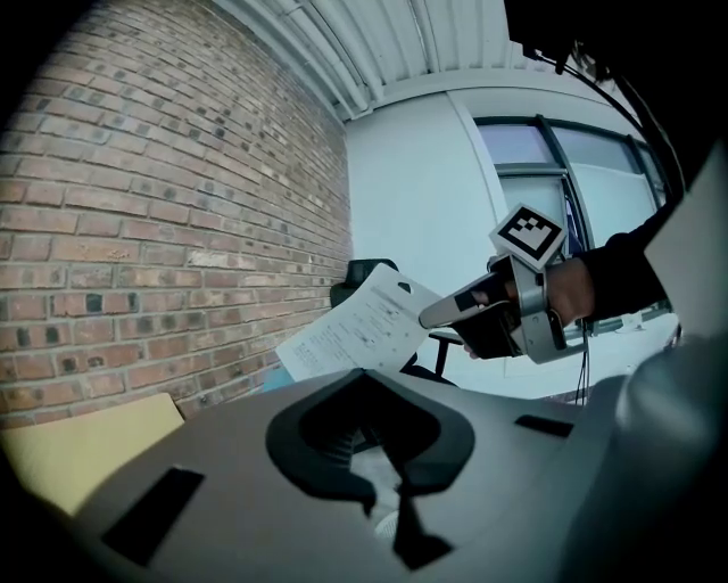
Query: Guess how far the spot at (387, 243) is from the lens.
[A] 0.60 metres
[B] 1.24 metres
[C] 0.29 metres
[D] 2.60 metres
Result: B
Query: Depth reading at the spot at (353, 206)?
[A] 2.83 metres
[B] 1.35 metres
Result: B
Query: Of the two, the spot at (339, 265) and the spot at (245, 282), which one is farther back?
[A] the spot at (339, 265)
[B] the spot at (245, 282)
Result: A
Query: Is the spot at (490, 202) out past 0.7 metres from the camera?
[A] Yes
[B] No
Result: A
Query: What depth would a depth sensor at the camera report for the spot at (443, 256)?
[A] 1.09 metres
[B] 0.62 metres
[C] 3.36 metres
[D] 1.92 metres
Result: A
Query: What's the distance from my viewpoint to the spot at (424, 350)?
[A] 2.20 metres
[B] 0.58 metres
[C] 0.30 metres
[D] 1.13 metres
Result: D
